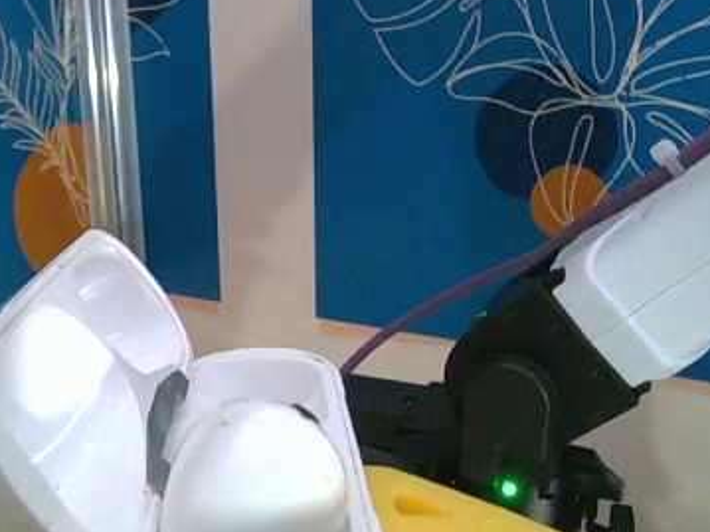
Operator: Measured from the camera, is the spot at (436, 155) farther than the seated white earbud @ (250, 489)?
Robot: yes
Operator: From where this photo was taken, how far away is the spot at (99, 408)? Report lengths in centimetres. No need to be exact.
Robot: 7 cm
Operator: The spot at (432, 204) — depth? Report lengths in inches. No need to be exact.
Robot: 27 in
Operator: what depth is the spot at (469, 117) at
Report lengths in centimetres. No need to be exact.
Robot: 66 cm
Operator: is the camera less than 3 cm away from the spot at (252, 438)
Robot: no
